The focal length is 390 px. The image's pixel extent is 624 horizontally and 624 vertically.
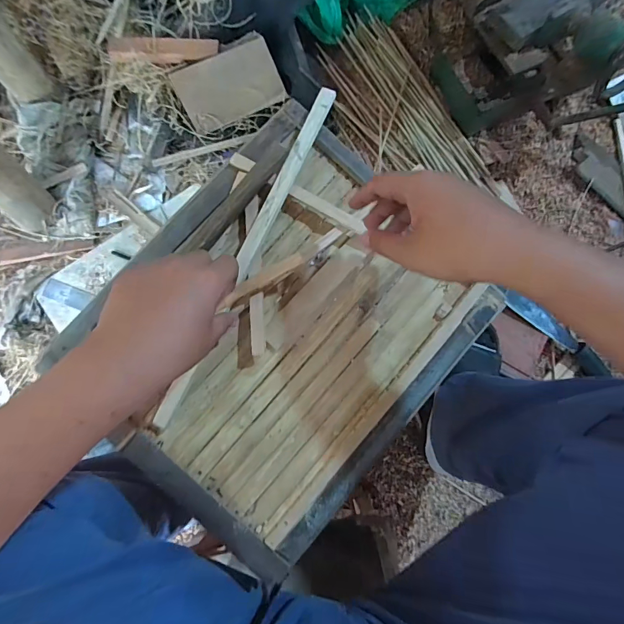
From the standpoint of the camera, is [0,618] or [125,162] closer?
[0,618]

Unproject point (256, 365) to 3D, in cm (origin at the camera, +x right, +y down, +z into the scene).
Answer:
(-6.0, 5.7, 42.3)

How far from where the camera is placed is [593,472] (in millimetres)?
326

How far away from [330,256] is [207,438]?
235 mm

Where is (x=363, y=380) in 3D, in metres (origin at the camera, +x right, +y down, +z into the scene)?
(0.056, 0.075, 0.431)

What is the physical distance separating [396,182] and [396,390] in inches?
8.80

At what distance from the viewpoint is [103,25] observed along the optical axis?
74.1 centimetres

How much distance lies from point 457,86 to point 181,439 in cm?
78.5

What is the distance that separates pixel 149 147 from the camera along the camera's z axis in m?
0.80

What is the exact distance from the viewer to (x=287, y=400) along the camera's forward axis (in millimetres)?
425

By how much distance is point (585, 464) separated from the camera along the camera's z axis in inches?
13.05

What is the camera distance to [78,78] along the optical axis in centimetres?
80.5

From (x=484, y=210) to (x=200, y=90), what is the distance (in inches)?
27.94

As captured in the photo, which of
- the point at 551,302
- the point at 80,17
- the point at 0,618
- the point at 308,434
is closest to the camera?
the point at 551,302

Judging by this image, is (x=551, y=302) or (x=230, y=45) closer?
(x=551, y=302)

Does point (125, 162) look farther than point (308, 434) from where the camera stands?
Yes

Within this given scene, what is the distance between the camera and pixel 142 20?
74.7 centimetres

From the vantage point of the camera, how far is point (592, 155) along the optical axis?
2.672 ft

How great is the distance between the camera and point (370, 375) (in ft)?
1.42

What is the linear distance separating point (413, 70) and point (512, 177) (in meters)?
0.30

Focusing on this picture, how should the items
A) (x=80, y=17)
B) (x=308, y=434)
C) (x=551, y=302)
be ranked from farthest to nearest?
(x=80, y=17) → (x=308, y=434) → (x=551, y=302)

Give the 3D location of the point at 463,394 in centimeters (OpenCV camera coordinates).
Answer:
(22.5, 12.2, 58.9)

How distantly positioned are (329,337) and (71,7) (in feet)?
2.68
